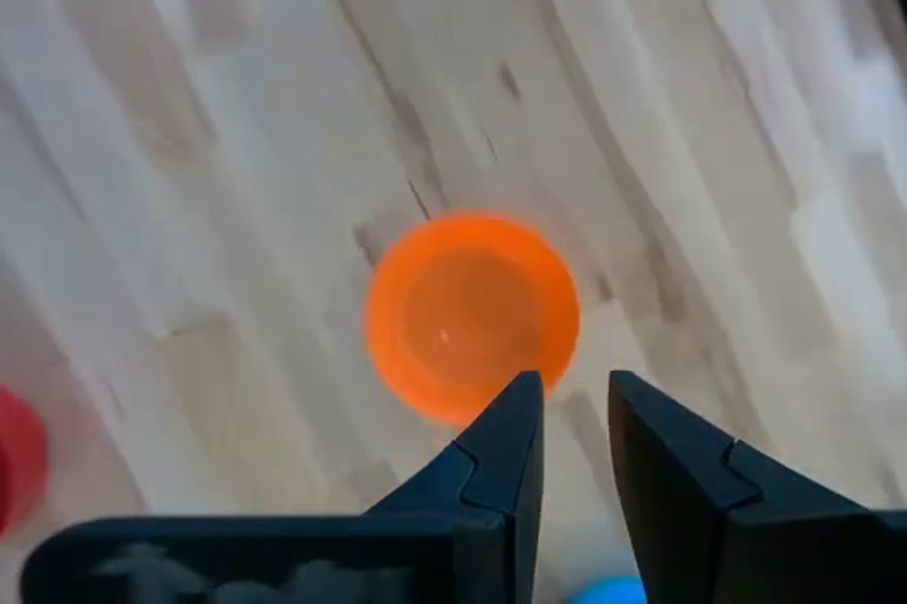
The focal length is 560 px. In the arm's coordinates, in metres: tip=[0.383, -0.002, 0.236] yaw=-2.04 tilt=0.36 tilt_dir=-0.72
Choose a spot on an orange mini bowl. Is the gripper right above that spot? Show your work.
Orange mini bowl: at (472, 323)
Where the gripper would land: (517, 332)
Gap right in the image ≈ -0.028 m
Gap up in the image ≈ 0.006 m
Image right, in the arm's axes = (cos(yaw), sin(yaw)) = (cos(-2.04), sin(-2.04)) = (-0.452, -0.892)
Image up, in the arm's axes = (-sin(yaw), cos(yaw)) = (0.892, -0.452)
Move = gap right × image right + gap up × image up = -0.028 × (-0.452, -0.892) + 0.006 × (0.892, -0.452) = (0.018, 0.022) m
Target = tip + move = (0.383, -0.002) + (0.018, 0.022) = (0.401, 0.020) m
Length of the move = √(0.018² + 0.022²) = 0.028 m
Lined up (within 0.02 m)? 0.028 ≥ 0.02, so no
